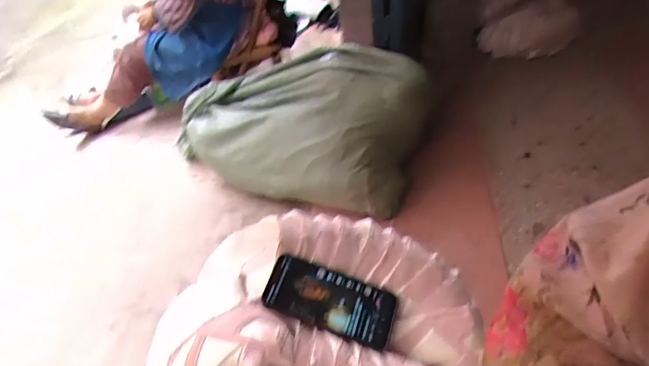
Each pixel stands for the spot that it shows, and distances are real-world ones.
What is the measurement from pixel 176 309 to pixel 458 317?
43.4 cm

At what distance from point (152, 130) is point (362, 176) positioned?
1189 millimetres

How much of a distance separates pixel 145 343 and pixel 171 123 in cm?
108.7

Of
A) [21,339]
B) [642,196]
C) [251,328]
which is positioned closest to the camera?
[642,196]

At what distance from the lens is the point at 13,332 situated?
1142mm

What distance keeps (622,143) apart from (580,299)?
1.50m

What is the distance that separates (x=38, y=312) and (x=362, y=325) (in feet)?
3.39

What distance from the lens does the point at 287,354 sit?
0.48 metres

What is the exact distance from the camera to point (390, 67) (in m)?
1.24

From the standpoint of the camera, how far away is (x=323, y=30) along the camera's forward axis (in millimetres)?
2531

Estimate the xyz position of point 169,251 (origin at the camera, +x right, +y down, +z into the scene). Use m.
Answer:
(-0.460, 0.203, 1.296)

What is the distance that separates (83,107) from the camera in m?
1.82

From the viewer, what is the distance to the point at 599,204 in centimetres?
29.3

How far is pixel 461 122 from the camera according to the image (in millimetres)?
1400

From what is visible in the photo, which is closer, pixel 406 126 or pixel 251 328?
pixel 251 328

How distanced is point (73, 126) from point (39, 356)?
1065 millimetres

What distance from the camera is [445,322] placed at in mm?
569

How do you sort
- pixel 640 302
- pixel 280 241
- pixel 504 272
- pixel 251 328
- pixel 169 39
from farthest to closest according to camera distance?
pixel 169 39
pixel 504 272
pixel 280 241
pixel 251 328
pixel 640 302

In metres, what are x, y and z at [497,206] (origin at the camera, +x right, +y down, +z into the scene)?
(0.480, 0.066, 1.214)

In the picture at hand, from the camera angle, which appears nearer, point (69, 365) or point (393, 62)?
point (69, 365)

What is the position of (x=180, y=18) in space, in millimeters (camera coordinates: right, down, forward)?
(-527, -597, 1596)

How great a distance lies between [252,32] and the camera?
65.52 inches

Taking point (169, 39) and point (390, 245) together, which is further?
point (169, 39)
